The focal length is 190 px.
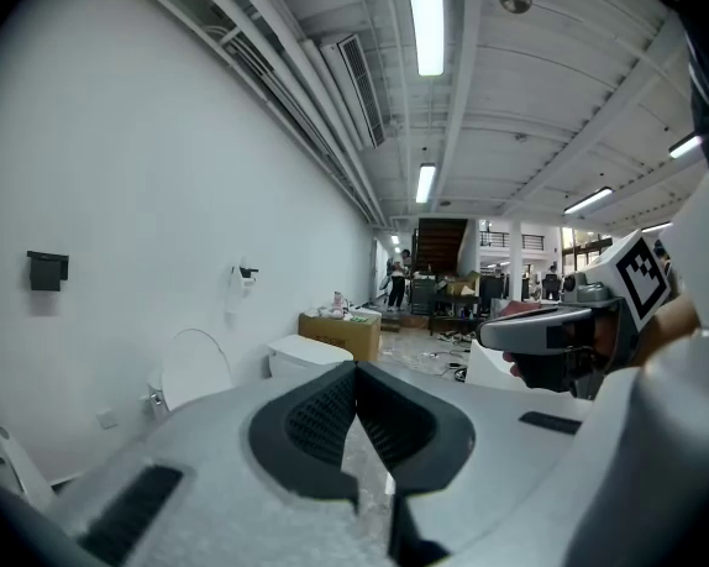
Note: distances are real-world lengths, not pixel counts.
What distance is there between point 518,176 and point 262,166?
3858 mm

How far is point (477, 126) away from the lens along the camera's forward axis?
1.564m

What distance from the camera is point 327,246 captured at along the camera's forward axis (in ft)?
8.757

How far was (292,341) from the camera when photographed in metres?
1.627

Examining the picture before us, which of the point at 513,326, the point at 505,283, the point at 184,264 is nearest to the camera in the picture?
the point at 513,326

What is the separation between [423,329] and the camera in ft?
13.785

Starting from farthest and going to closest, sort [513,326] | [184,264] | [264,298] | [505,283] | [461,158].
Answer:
[505,283] > [461,158] > [264,298] > [184,264] > [513,326]

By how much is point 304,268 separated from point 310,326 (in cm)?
67.0

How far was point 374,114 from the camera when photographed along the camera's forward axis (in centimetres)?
143.8

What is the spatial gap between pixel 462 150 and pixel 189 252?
10.761ft

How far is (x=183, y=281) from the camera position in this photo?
84.0 cm

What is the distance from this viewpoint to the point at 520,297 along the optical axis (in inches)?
141.03

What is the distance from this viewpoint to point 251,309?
1.385 meters

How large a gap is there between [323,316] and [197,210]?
4.950ft

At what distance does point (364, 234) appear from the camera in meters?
4.645

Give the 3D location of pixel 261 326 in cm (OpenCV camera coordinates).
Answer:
(-80.4, 38.3, 150.3)

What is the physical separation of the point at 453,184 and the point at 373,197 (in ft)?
5.201

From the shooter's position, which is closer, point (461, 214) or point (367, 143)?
point (367, 143)

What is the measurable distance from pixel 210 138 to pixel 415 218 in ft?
14.681

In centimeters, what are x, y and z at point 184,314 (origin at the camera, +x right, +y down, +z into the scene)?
(-98.0, 19.6, 85.5)

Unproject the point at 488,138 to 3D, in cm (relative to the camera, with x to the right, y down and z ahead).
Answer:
(177.8, -187.1, 171.4)

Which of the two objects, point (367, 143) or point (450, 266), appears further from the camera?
point (450, 266)

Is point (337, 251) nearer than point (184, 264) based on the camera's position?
No
